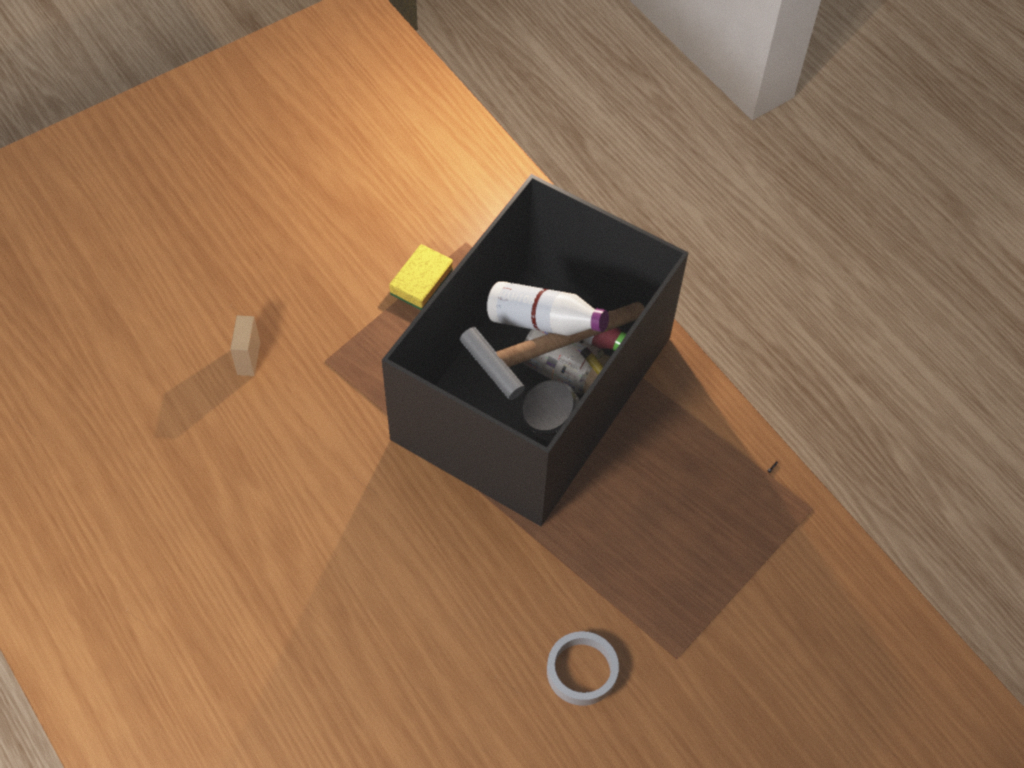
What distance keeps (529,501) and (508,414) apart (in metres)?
0.18

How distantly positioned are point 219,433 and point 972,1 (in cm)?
247.7

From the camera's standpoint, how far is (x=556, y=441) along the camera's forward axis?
5.989ft

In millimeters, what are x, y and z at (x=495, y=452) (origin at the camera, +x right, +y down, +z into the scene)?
(-22, 92, 1902)

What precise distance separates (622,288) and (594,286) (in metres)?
0.06

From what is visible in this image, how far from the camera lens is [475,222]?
7.495 feet

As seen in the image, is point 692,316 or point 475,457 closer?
point 475,457

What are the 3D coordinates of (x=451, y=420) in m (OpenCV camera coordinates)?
(-0.081, 0.049, 1.904)

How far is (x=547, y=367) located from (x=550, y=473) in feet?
0.79

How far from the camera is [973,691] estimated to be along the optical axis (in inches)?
74.62

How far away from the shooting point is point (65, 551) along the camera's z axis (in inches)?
77.59

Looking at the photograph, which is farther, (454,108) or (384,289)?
(454,108)

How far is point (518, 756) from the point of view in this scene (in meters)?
1.84

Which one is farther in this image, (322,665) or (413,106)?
(413,106)

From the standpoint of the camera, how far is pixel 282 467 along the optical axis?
2046 mm

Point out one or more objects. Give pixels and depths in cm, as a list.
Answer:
- hammer (533, 349): 193.1 cm
- sponge (421, 277): 218.9 cm

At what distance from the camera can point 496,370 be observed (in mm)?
1878

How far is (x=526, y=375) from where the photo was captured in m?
2.13
